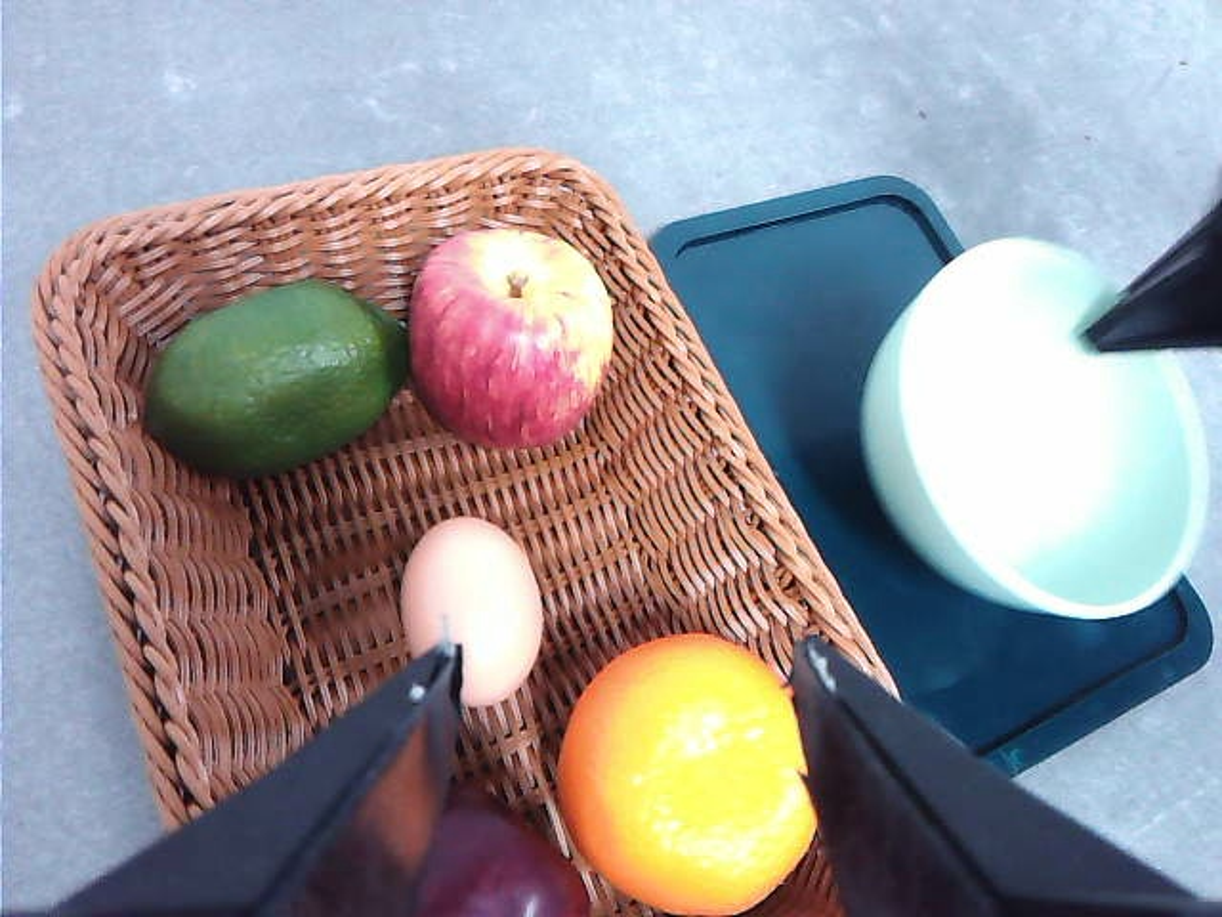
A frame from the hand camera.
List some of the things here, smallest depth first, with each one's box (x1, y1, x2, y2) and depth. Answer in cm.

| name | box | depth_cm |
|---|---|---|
| dark purple fruit | [418, 785, 590, 917] | 21.9 |
| orange fruit | [558, 634, 815, 915] | 23.9 |
| egg | [401, 518, 542, 707] | 26.7 |
| green avocado | [145, 281, 409, 478] | 27.1 |
| brown wicker basket | [32, 149, 890, 913] | 27.4 |
| red apple | [409, 229, 613, 447] | 27.6 |
| dark blue tray | [653, 178, 1212, 774] | 41.2 |

